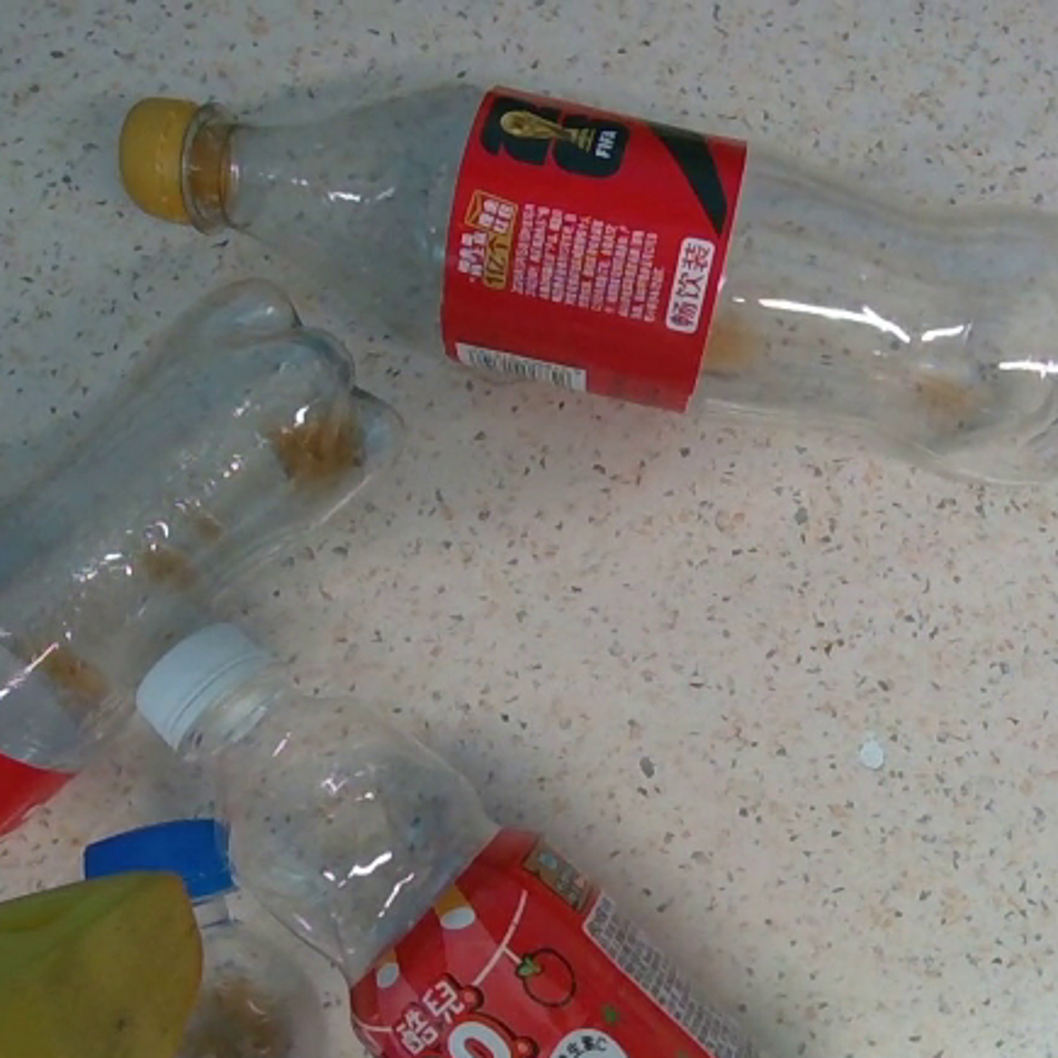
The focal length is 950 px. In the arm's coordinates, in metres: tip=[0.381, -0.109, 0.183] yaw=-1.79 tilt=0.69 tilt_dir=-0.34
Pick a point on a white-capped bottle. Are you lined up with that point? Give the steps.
White-capped bottle: pixel (431, 898)
Spot straight below the gripper: (605, 839)
Gap right in the picture ≈ -0.039 m
Gap up in the picture ≈ -0.010 m
Picture right, in the arm's axes = (cos(yaw), sin(yaw)) = (cos(-1.79), sin(-1.79)) = (-0.217, -0.976)
Picture up, in the arm's axes = (-sin(yaw), cos(yaw)) = (0.976, -0.217)
Move = gap right × picture right + gap up × picture up = -0.039 × (-0.217, -0.976) + (-0.010) × (0.976, -0.217) = (-0.001, 0.040) m
Target = tip + move = (0.381, -0.109) + (-0.001, 0.040) = (0.380, -0.069) m
Length of the move = √((-0.001)² + 0.040²) = 0.040 m
Lined up (within 0.02 m)? 0.040 ≥ 0.02, so no
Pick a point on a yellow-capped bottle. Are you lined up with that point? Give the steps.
Yellow-capped bottle: pixel (674, 268)
Spot straight below the gripper: (605, 839)
Gap right in the picture ≈ 0.012 m
Gap up in the picture ≈ 0.130 m
Picture right, in the arm's axes = (cos(yaw), sin(yaw)) = (cos(-1.79), sin(-1.79)) = (-0.217, -0.976)
Picture up, in the arm's axes = (-sin(yaw), cos(yaw)) = (0.976, -0.217)
Move = gap right × picture right + gap up × picture up = 0.012 × (-0.217, -0.976) + 0.130 × (0.976, -0.217) = (0.124, -0.040) m
Target = tip + move = (0.381, -0.109) + (0.124, -0.040) = (0.505, -0.149) m
Length of the move = √(0.124² + (-0.040)²) = 0.130 m
Lined up (within 0.02 m)? 0.130 ≥ 0.02, so no
